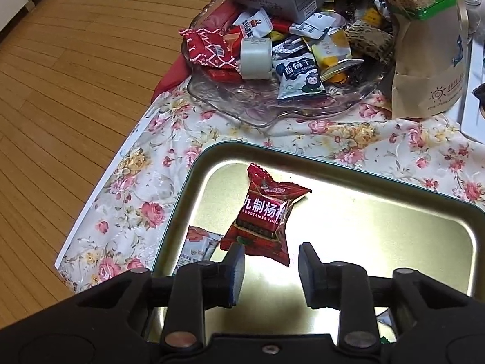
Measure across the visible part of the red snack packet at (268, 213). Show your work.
Actual size ≈ 6.9 cm
Opposite edges: (253, 255), (281, 182)
Size in the image = √((281 − 253)² + (255 − 182)²) = 78 px
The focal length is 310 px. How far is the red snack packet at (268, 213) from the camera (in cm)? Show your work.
Depth = focal length × actual size ÷ size in the image = 310 × 6.9 ÷ 78 = 27.4 cm
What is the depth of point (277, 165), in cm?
29.2
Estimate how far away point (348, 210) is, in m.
0.281
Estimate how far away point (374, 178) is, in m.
0.268
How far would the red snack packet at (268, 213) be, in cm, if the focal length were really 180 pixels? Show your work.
Depth = focal length × actual size ÷ size in the image = 180 × 6.9 ÷ 78 = 15.9 cm
